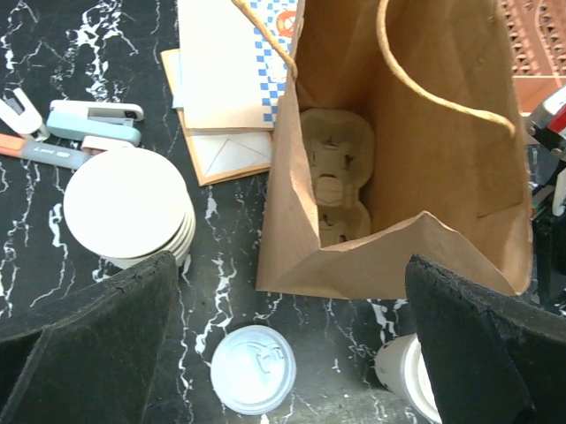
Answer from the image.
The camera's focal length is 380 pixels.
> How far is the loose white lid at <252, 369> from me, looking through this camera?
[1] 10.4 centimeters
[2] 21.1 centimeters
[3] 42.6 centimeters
3
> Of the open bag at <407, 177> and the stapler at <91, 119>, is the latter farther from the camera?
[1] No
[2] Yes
2
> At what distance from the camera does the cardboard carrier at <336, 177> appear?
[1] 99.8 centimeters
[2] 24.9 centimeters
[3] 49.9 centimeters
3
